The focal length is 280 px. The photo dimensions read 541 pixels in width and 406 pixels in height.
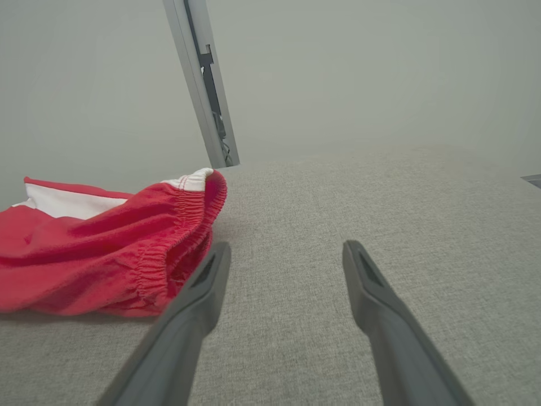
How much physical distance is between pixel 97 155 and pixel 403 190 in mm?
663

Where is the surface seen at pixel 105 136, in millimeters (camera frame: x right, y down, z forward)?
(-369, -148, 642)

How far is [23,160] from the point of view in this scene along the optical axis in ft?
2.122

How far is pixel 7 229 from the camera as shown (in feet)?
0.791

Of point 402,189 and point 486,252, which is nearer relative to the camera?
point 486,252

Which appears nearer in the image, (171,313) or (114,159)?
(171,313)

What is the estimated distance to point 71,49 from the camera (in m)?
0.558

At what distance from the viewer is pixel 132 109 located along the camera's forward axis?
0.621 meters

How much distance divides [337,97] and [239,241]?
20.84 inches

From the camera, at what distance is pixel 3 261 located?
0.683 feet

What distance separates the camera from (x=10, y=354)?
0.162 metres

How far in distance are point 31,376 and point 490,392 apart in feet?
0.791

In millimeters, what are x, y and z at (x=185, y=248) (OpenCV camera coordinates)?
(-56, 31, 184)

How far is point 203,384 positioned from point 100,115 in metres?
0.650

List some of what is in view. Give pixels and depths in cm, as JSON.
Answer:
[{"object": "grey metal post", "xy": [199, 85], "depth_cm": 61.7}]

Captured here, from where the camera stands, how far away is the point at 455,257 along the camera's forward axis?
186mm

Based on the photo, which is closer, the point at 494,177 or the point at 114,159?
the point at 494,177

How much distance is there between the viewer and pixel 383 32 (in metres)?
0.586
